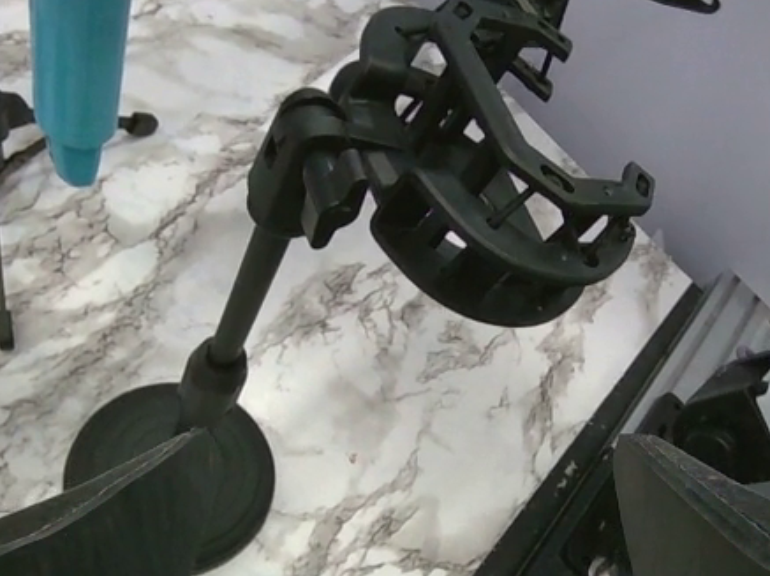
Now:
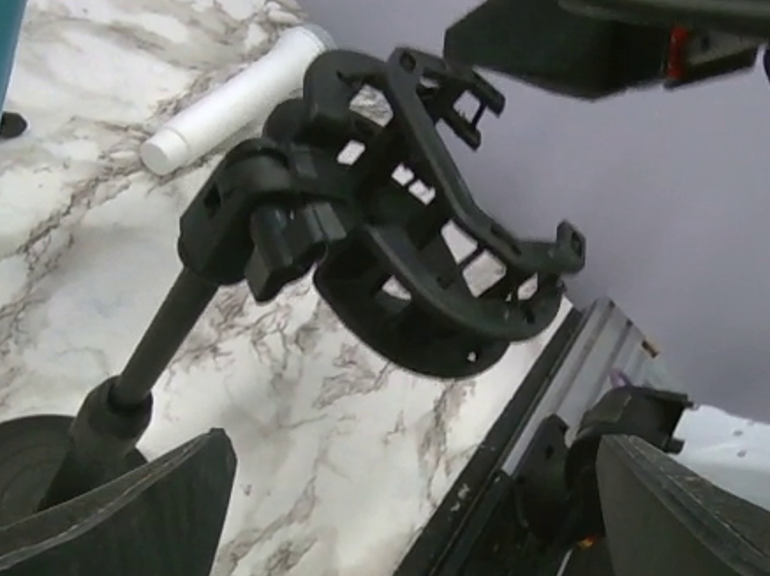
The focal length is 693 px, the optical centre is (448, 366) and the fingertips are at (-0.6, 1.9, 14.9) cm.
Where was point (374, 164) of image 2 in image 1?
[431, 114]
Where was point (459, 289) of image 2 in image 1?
[510, 231]
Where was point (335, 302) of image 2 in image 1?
[391, 250]
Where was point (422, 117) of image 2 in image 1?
[474, 61]
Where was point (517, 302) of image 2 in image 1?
[575, 244]
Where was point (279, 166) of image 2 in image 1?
[329, 114]
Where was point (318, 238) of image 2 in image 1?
[360, 178]
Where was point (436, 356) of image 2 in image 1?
[496, 304]
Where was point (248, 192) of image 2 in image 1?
[299, 139]
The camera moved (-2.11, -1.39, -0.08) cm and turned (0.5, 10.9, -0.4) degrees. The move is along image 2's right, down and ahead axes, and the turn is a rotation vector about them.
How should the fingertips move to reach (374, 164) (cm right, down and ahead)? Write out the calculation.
Match in image 1: (431, 114)
Lens distortion: small
With the camera's turn undone = (431, 114) rotated by (-0.5, -10.9, 0.4) degrees = (299, 115)
Shift in x = 299 - 374 = -75 px
Pixels from centre = 299 - 448 = -149 px
Depth = (focal length · move right - pixels from centre · move ahead) / shift = (693 · (-2.11) - (-149) · (-0.08)) / (-75) = (-1462.23 - 11.92) / (-75) = -1474.15 / (-75) = 19.7 cm
Right of the camera = (x - centre x) · depth / focal length = (374 - 448) · 19.7 / 693 = -2.1 cm
Down from the camera = (y - centre y) · depth / focal length = (164 - 366) · 19.7 / 693 = -5.7 cm
From the fingertips = (right, down, depth) - fingertips = (-2.1, -5.7, 19.7) - (-0.6, 1.9, 14.9) = (-1.5, -7.6, 4.8) cm
Would the fingertips close on that exact spot? no
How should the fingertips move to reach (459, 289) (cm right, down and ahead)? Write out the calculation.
Match in image 1: (510, 231)
Lens distortion: small
With the camera's turn undone = (510, 231) rotated by (-0.5, -10.9, 0.4) degrees = (379, 237)
Shift in x = 379 - 459 = -80 px
Pixels from centre = 379 - 448 = -69 px
Depth = (focal length · move right - pixels from centre · move ahead) / shift = (693 · (-2.11) - (-69) · (-0.08)) / (-80) = (-1462.23 - 5.52) / (-80) = -1467.75 / (-80) = 18.3 cm
Right of the camera = (x - centre x) · depth / focal length = (459 - 448) · 18.3 / 693 = 0.3 cm
Down from the camera = (y - centre y) · depth / focal length = (289 - 366) · 18.3 / 693 = -2.0 cm
From the fingertips = (right, down, depth) - fingertips = (0.3, -2.0, 18.3) - (-0.6, 1.9, 14.9) = (0.9, -3.9, 3.4) cm
Would the fingertips close on that exact spot? no
